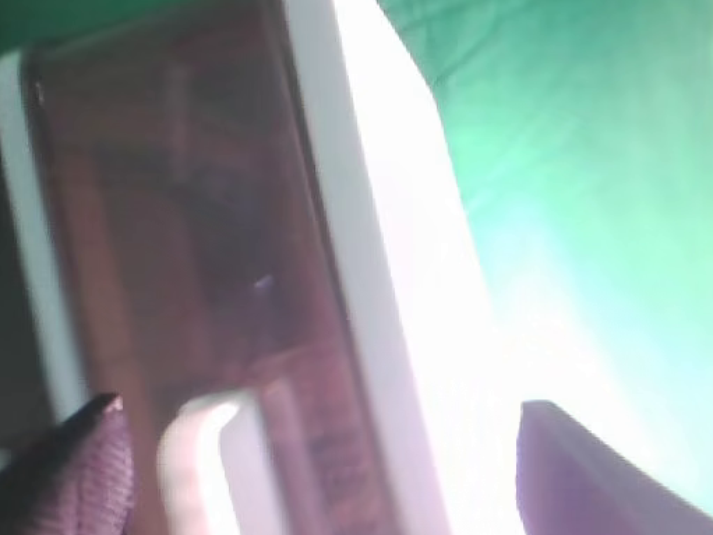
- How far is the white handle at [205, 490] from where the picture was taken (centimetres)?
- It's about 14.8 centimetres away.
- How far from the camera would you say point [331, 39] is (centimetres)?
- Looks like 16.4 centimetres.
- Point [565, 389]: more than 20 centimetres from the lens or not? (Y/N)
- Y
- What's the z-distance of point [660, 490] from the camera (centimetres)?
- 9.0 centimetres.
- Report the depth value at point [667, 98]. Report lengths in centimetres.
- Depth: 35.3 centimetres.
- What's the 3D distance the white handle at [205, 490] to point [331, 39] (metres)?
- Around 0.107 metres.
